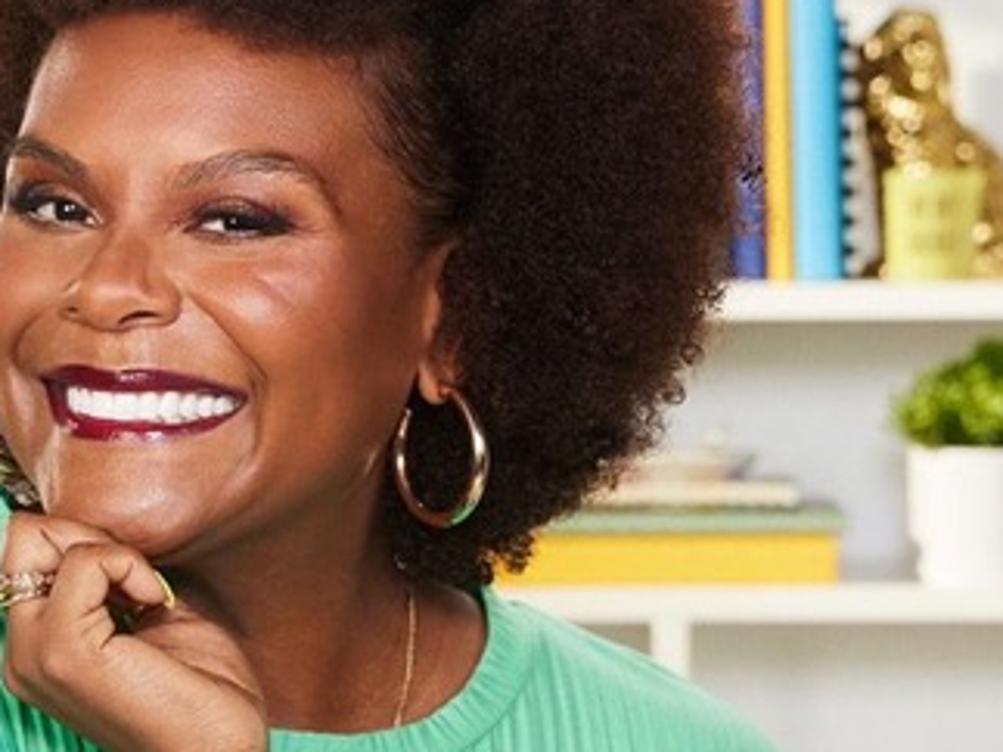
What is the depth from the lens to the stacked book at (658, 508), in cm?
302.3
